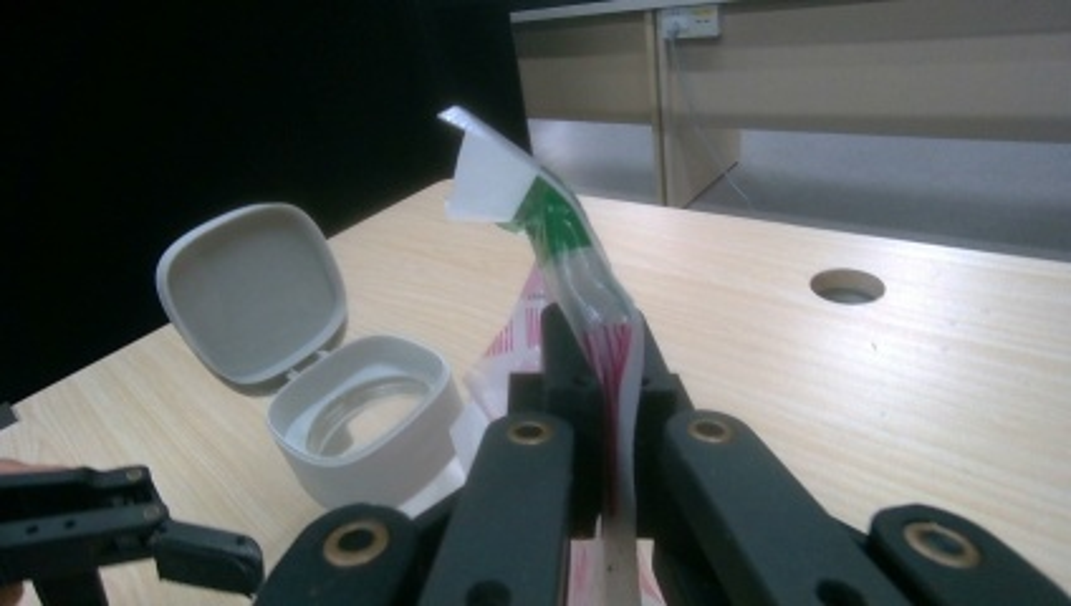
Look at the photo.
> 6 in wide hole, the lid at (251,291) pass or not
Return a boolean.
True
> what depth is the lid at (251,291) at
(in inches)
Roughly 9.8 in
